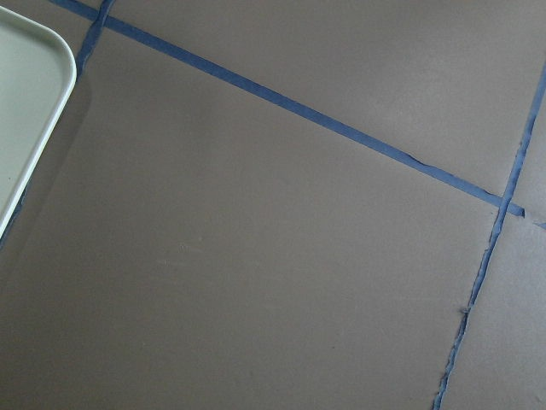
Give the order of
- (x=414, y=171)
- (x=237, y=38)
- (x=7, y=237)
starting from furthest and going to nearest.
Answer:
1. (x=414, y=171)
2. (x=237, y=38)
3. (x=7, y=237)

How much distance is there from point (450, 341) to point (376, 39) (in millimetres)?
290

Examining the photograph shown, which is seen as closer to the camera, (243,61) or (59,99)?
(59,99)

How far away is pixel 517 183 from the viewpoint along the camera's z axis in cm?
39.1

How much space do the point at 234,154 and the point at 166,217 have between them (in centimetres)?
7.7

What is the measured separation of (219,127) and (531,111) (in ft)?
1.021

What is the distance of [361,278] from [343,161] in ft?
0.347

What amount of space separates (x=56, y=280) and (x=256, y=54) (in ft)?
0.810

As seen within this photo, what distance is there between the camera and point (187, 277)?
1.079 ft

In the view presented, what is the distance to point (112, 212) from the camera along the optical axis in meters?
0.319

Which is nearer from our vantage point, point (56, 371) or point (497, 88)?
point (56, 371)

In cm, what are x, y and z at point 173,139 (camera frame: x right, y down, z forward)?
(-8.3, -5.6, 32.9)

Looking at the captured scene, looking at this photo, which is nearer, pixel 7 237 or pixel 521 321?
pixel 7 237

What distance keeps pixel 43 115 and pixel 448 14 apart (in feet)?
1.219

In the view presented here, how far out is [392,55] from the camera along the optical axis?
368 mm

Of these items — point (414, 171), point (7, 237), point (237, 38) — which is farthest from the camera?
point (414, 171)

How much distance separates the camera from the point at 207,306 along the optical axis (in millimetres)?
332

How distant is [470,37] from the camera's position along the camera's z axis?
1.260 feet

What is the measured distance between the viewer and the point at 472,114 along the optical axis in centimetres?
38.3

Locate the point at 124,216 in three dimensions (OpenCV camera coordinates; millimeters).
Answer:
(-120, 7, 320)

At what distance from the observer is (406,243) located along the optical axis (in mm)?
367

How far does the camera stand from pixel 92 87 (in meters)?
0.317

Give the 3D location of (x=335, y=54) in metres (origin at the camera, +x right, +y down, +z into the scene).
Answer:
(0.056, -0.138, 0.357)
